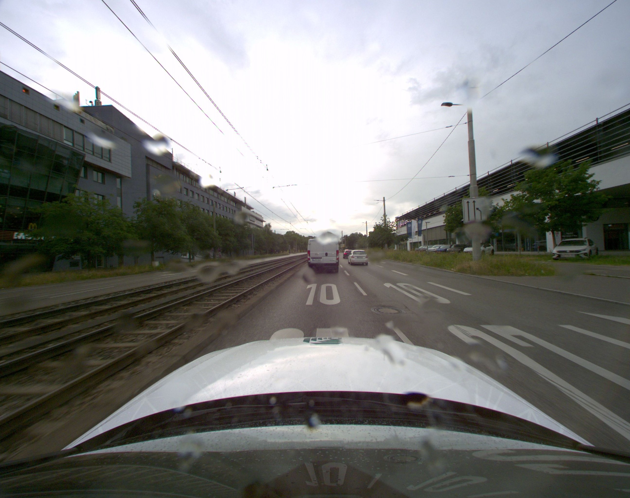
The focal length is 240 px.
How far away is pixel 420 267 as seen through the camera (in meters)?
19.0

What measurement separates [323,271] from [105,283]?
47.5 ft

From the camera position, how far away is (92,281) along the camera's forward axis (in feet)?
57.0

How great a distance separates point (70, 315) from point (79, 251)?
77.0 feet

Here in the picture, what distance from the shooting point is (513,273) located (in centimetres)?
1197

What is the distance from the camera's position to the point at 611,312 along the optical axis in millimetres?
5454

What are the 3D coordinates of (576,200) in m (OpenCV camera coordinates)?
(20.80, -3.79, 19.11)

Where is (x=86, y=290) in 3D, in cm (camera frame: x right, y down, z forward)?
(-1180, 215, 1195)

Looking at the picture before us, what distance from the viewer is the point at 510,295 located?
7.53m

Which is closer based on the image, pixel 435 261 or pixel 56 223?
pixel 435 261

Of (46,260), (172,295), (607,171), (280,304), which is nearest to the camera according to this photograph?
(280,304)

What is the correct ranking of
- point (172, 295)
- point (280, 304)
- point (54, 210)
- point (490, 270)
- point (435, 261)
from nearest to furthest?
point (280, 304) → point (172, 295) → point (490, 270) → point (435, 261) → point (54, 210)

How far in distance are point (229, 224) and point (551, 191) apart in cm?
4764

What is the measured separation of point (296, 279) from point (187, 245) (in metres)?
27.3

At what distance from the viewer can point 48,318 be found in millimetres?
6060

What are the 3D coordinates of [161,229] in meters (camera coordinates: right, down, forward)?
(-19.61, -2.25, 29.37)

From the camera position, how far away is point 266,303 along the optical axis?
21.7ft

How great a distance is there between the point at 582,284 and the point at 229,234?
48.3 metres

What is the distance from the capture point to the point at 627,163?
2093cm

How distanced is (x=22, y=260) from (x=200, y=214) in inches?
827

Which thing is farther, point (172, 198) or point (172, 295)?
point (172, 198)

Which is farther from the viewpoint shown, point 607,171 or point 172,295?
point 607,171

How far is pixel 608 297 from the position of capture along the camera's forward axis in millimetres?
6858
